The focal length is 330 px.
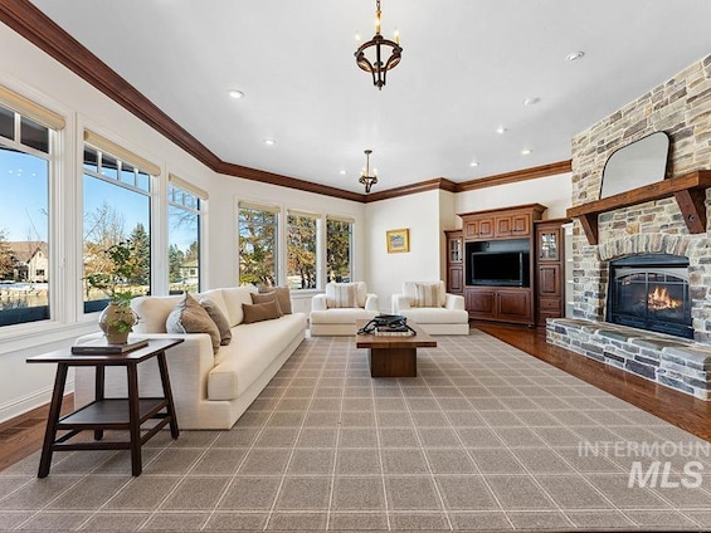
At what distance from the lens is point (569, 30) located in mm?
2589

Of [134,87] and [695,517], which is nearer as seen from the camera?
[695,517]

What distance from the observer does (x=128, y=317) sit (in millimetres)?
2011

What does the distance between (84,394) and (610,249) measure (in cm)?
538

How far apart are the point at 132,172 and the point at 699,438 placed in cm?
561

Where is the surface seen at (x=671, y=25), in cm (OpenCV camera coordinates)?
(246, -187, 253)

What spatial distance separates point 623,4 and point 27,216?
4.80 meters

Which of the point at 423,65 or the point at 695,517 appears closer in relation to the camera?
the point at 695,517

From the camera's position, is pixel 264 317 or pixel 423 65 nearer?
pixel 423 65

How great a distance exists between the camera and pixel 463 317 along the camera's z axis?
523 cm

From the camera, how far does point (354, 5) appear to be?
2353 millimetres

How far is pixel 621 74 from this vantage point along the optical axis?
319cm

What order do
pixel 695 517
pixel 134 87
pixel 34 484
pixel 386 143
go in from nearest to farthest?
pixel 695 517 < pixel 34 484 < pixel 134 87 < pixel 386 143

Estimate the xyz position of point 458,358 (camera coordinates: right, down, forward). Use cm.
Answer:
(124, 111, 393)

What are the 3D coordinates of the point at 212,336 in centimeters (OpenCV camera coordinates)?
(-113, 55, 263)

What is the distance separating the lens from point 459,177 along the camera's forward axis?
679cm

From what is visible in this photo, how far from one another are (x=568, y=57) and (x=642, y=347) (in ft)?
9.25

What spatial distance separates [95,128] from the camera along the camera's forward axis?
10.5 ft

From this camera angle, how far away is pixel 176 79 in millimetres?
3320

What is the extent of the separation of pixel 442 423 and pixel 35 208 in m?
3.64

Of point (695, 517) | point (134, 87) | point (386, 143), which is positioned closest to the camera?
point (695, 517)

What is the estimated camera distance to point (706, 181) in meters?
2.80

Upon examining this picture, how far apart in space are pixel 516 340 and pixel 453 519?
157 inches
